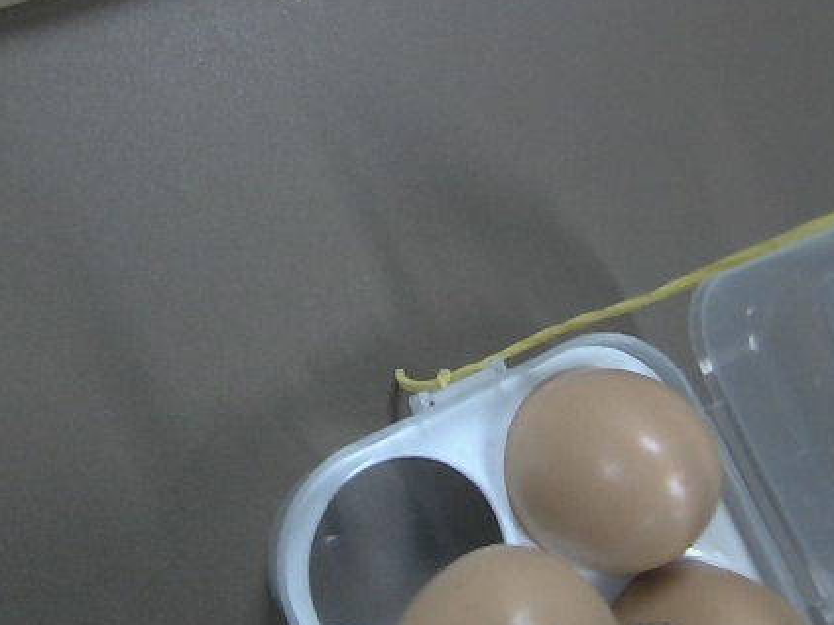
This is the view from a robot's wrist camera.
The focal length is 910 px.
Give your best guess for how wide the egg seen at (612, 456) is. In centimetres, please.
The width of the egg seen at (612, 456) is 4.4 centimetres.
